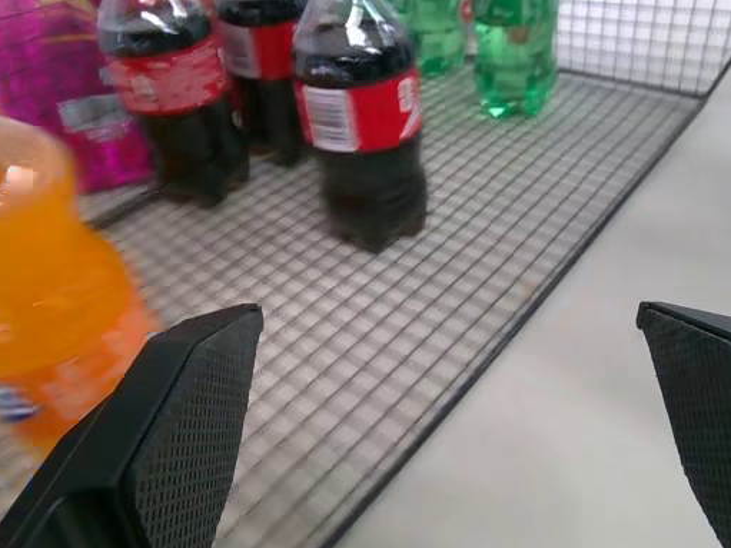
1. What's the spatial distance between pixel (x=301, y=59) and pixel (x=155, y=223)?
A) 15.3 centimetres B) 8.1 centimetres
A
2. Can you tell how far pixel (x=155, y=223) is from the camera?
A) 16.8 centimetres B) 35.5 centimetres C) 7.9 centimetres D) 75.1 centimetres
B
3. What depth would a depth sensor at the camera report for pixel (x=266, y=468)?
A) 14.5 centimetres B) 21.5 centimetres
B
